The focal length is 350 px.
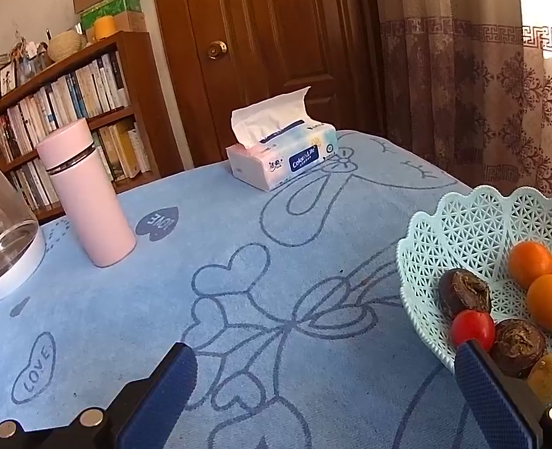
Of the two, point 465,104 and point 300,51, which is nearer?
point 465,104

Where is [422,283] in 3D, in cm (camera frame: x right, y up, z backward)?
(9.4, -3.8, -20.6)

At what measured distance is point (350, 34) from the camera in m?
1.113

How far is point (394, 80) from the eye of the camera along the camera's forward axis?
0.950 meters

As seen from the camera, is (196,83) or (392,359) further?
(196,83)

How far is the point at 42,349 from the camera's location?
0.865 ft

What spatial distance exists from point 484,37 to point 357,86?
58.9cm

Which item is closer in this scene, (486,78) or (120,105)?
(486,78)

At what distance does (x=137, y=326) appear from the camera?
27.0 cm

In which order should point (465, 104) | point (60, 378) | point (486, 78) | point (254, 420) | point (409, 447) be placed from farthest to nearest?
point (465, 104) → point (486, 78) → point (60, 378) → point (254, 420) → point (409, 447)

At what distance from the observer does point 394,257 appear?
0.274 metres

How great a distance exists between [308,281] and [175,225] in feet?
0.651

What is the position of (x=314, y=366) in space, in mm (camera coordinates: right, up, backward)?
(23, -90, -205)

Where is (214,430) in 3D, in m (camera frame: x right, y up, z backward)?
(-0.041, -0.123, -0.180)

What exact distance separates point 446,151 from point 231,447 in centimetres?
91.0

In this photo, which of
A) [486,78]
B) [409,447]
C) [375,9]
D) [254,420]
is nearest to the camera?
[409,447]

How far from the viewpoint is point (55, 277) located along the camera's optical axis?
1.192 feet

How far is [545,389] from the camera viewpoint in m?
0.121

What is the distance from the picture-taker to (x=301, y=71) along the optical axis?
3.909 feet

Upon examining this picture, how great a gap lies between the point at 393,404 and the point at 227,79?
124.7cm

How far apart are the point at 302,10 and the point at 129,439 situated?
51.64 inches

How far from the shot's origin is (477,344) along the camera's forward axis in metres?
0.091

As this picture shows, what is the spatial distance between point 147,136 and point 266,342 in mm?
1046
